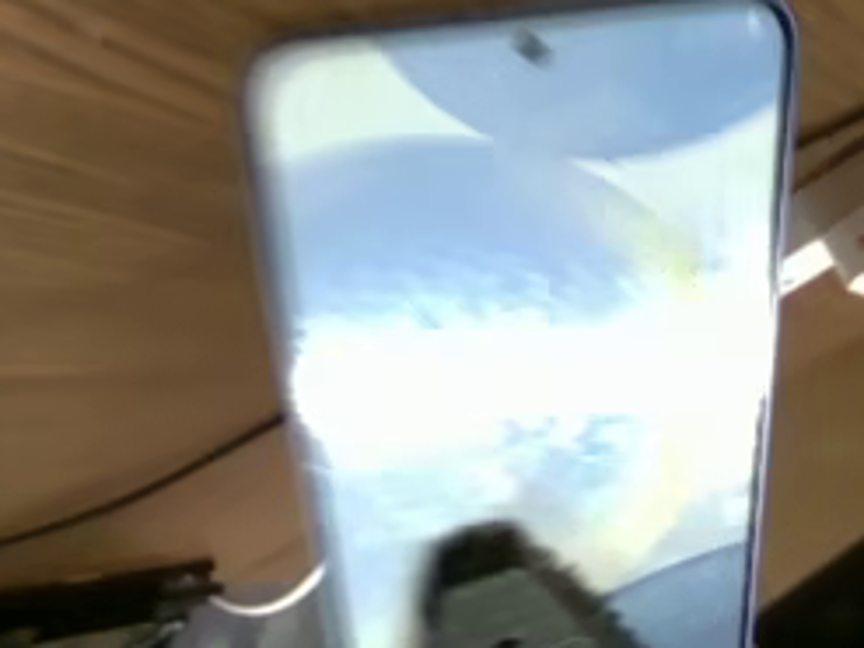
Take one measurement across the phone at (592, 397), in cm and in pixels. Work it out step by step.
Physical span ≈ 7.3 cm
Edges: (293, 432), (772, 376)
Span in the image = sqrt((772 - 293)^2 + (432 - 376)^2) = 482 px
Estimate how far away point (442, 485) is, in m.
0.17
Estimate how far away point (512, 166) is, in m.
0.15
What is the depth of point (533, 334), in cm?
16.1
